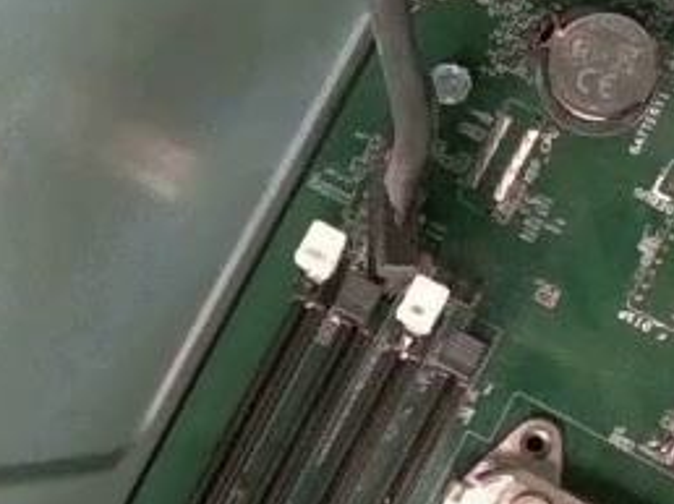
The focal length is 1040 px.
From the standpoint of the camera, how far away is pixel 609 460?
0.184 meters

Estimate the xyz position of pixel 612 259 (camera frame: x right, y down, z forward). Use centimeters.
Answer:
(5.1, 0.2, 18.9)

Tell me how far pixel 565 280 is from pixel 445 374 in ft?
0.095

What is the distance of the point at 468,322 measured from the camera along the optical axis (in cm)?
18.7

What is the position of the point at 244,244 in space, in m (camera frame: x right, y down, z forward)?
(-0.017, -0.001, 0.195)

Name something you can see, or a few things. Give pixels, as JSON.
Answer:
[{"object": "grey cable", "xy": [385, 53]}]

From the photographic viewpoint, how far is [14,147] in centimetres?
11.1

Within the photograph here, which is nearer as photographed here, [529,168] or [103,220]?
[103,220]

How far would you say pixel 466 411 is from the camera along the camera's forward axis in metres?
0.189

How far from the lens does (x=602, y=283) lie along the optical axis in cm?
18.9

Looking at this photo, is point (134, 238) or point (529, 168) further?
point (529, 168)

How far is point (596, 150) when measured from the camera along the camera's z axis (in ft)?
0.634

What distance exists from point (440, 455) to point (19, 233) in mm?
96

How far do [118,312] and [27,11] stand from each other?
0.063 m

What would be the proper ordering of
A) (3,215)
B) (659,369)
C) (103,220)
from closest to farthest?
(3,215)
(103,220)
(659,369)

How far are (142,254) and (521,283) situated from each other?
0.238 feet

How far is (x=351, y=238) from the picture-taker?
0.630 feet

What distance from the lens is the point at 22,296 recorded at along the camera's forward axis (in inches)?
5.00
